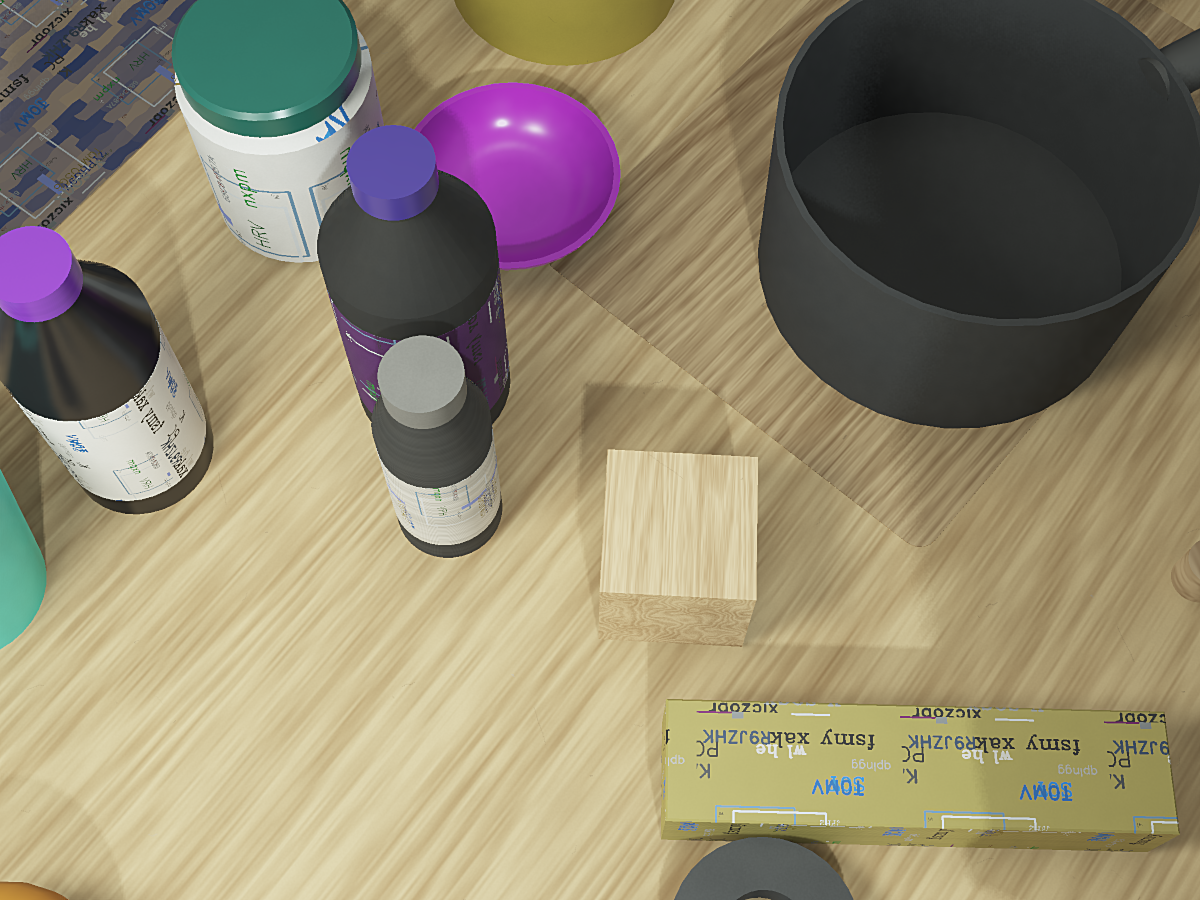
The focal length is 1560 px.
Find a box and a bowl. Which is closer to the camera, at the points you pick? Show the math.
Box: pixel (917, 775), depth ≈ 56.7 cm
Bowl: pixel (529, 166), depth ≈ 71.5 cm
Compare the depths: 56.7 < 71.5
Answer: box
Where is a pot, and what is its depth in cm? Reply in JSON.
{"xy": [974, 199], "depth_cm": 70.9}
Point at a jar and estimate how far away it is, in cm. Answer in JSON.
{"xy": [274, 112], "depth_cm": 60.1}
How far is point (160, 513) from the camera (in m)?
0.648
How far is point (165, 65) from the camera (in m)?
1.718
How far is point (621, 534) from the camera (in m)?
0.583
